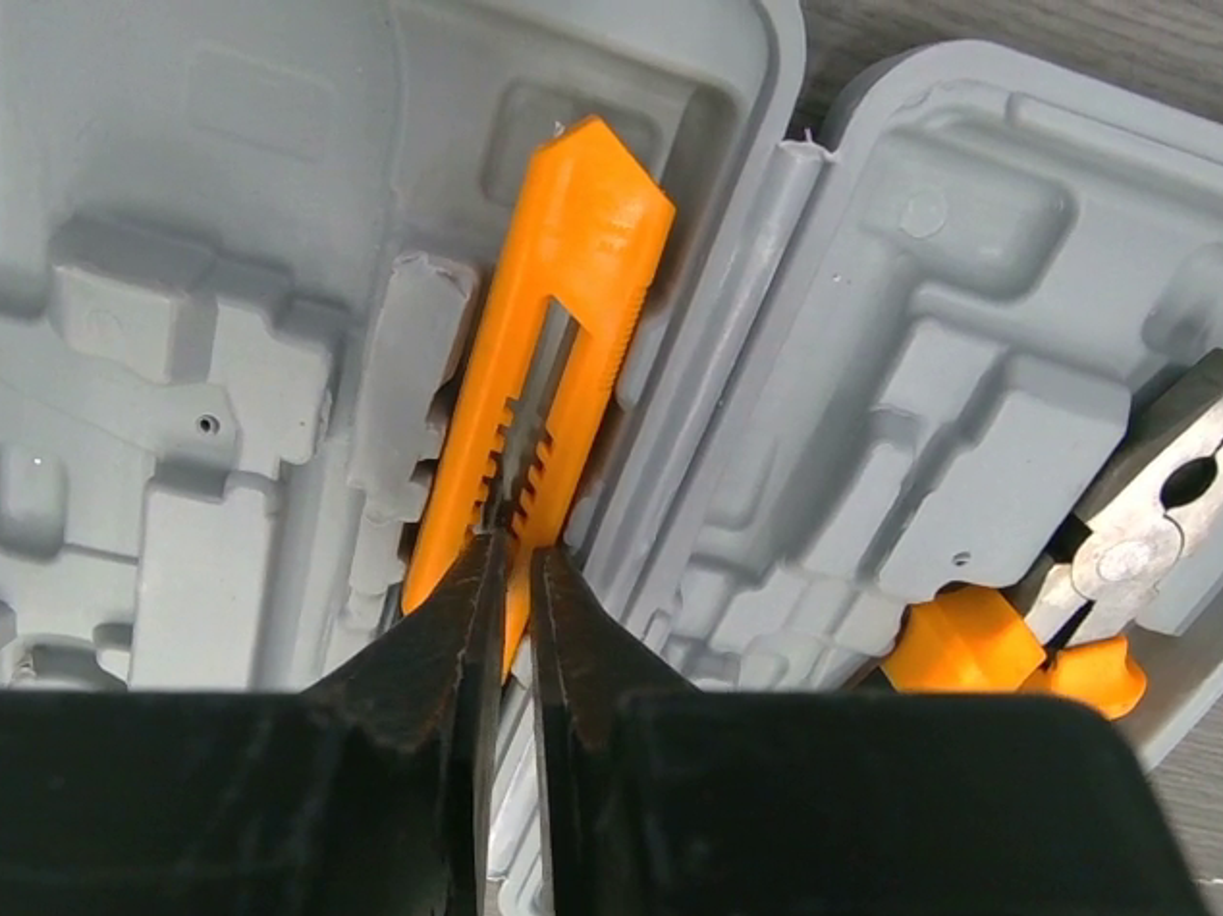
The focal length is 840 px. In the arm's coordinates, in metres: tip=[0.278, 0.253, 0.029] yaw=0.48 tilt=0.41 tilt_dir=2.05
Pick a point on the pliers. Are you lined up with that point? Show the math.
Pliers: at (1029, 637)
Spot straight below the gripper: (513, 553)
Gap right in the picture ≈ 0.098 m
Gap up in the picture ≈ -0.016 m
Picture right, in the arm's axes = (cos(yaw), sin(yaw)) = (cos(0.48), sin(0.48)) = (0.887, 0.462)
Picture up, in the arm's axes = (-sin(yaw), cos(yaw)) = (-0.462, 0.887)
Move = gap right × picture right + gap up × picture up = 0.098 × (0.887, 0.462) + (-0.016) × (-0.462, 0.887) = (0.094, 0.031) m
Goal = tip + move = (0.278, 0.253) + (0.094, 0.031) = (0.372, 0.284) m
Length of the move = √(0.094² + 0.031²) = 0.099 m
Lined up (within 0.02 m)? 0.099 ≥ 0.02, so no
